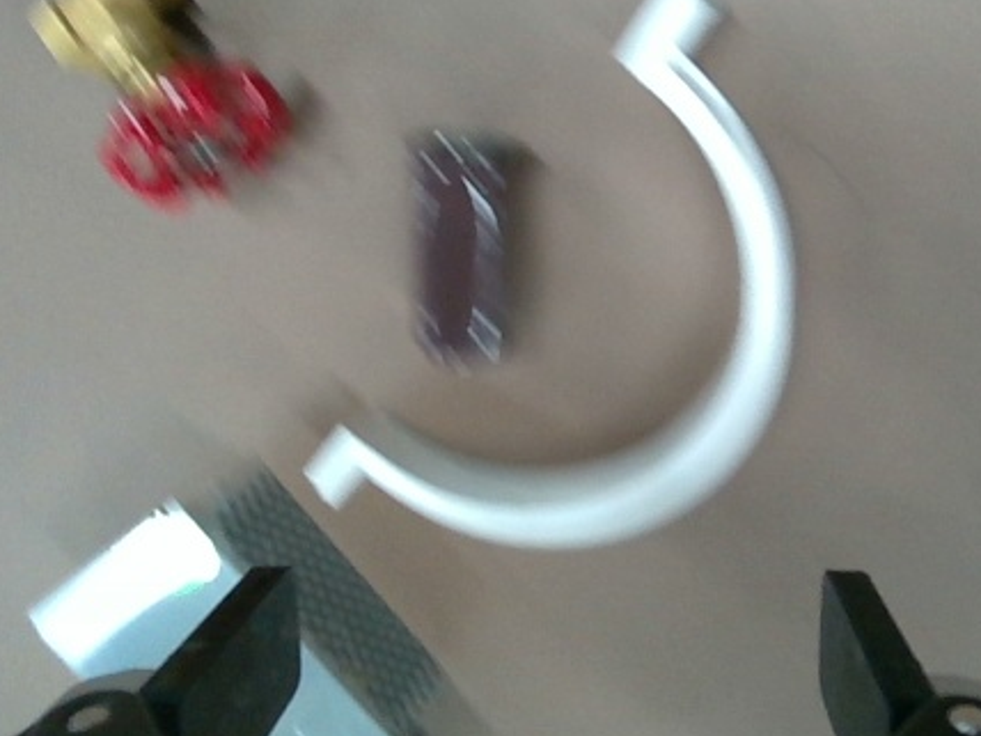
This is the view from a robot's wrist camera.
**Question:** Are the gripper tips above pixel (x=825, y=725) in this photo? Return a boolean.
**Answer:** True.

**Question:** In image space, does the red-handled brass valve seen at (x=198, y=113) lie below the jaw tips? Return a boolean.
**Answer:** False.

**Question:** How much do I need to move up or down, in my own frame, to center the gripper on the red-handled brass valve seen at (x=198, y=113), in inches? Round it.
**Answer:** About 4 inches up.

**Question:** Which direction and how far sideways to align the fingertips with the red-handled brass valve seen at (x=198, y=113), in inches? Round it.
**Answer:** Best guess: 4 inches to the left.

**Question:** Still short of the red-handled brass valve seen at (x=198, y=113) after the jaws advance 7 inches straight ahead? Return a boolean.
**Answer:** false

